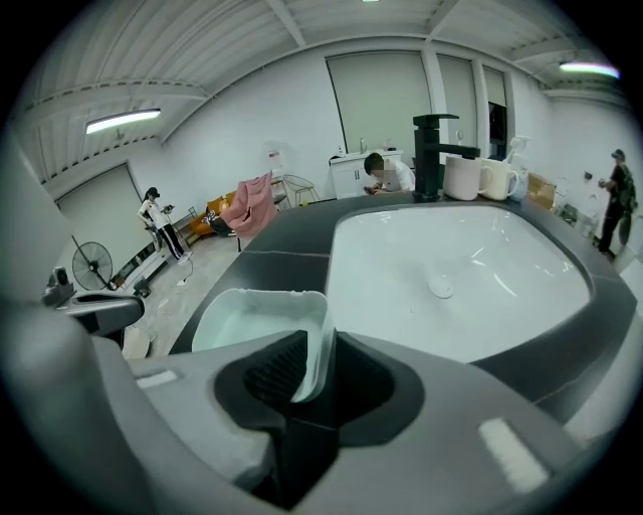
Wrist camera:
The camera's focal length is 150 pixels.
Quick one: depth of the point at (212, 177)? Measure in m. Format: JSON
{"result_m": 2.58}
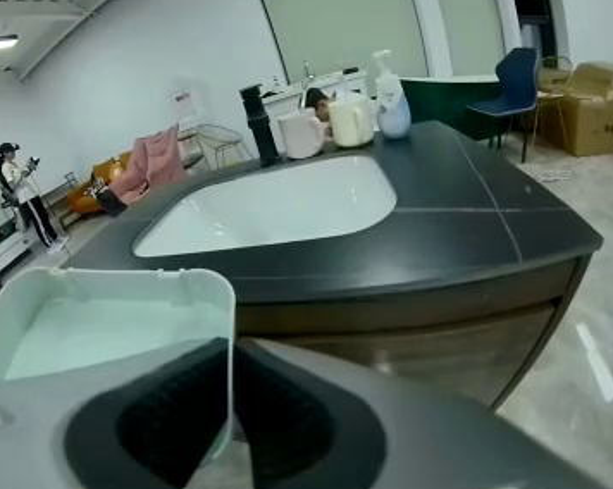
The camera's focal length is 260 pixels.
Quick one: depth of the point at (154, 235)? Measure in m. Format: JSON
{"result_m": 0.43}
